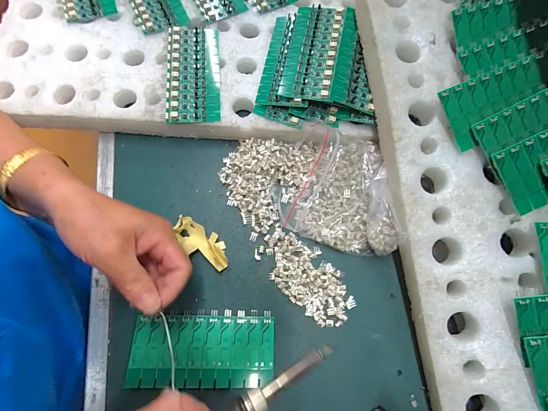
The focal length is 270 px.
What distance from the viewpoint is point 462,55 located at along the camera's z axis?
275 mm

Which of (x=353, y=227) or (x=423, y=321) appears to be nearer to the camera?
(x=423, y=321)

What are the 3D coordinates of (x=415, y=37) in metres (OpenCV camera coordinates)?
(0.153, -0.181, 0.294)

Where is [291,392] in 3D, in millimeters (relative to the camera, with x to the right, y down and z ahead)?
(17, 187, 272)

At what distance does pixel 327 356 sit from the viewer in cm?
28.2

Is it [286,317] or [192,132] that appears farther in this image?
[192,132]

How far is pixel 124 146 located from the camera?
1.118ft

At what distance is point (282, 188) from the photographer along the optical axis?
33.2cm

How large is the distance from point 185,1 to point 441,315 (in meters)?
0.487

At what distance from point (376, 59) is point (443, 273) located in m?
0.232

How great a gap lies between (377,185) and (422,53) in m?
0.148

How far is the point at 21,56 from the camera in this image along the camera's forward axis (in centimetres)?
33.1

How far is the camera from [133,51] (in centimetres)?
34.5

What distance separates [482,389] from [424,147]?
0.225 meters

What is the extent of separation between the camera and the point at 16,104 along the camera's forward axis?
0.315 meters

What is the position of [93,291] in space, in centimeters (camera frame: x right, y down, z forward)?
(-19.1, 9.1, 28.8)

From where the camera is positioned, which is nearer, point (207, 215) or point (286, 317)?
point (286, 317)

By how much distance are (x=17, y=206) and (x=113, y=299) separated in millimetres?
125

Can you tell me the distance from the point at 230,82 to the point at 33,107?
0.753 ft

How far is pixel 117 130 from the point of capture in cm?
33.9

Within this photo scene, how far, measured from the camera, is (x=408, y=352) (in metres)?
0.289
